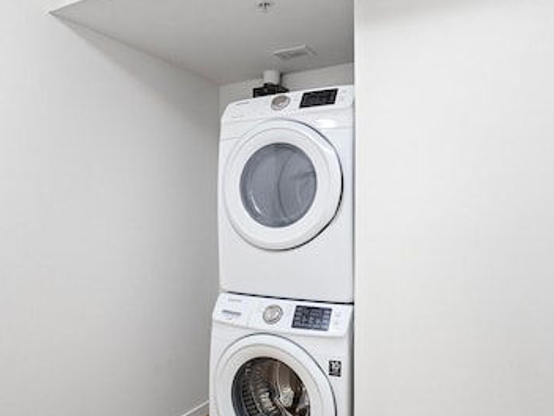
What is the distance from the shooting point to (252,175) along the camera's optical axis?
231cm

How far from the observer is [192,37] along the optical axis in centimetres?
250

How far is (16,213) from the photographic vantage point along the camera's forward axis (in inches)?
75.6

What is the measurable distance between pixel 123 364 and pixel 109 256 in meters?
0.60

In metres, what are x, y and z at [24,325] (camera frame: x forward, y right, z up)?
(1.95, -1.09, -0.51)

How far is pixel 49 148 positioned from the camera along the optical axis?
2085 mm

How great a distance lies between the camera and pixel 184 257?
10.0 ft

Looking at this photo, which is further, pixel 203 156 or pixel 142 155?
pixel 203 156

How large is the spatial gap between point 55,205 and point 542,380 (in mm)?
2035

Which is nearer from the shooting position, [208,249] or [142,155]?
[142,155]

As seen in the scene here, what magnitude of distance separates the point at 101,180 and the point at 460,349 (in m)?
1.78

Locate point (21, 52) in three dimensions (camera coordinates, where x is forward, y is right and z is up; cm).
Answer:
(196, -109, 66)

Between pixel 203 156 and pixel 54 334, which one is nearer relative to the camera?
pixel 54 334

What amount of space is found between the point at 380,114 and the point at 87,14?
1394 mm

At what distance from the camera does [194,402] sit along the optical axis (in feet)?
10.1

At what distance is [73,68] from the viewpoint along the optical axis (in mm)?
2226

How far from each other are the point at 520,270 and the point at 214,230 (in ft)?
6.83

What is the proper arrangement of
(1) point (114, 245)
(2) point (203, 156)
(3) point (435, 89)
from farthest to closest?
(2) point (203, 156) > (1) point (114, 245) > (3) point (435, 89)

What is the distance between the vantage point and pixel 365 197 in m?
2.00

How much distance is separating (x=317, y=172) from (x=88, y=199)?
1.13 m

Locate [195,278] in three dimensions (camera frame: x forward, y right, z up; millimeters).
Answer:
(3174, -551, -472)

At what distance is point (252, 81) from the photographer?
344cm

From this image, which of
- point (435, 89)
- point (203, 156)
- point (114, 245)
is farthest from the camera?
point (203, 156)
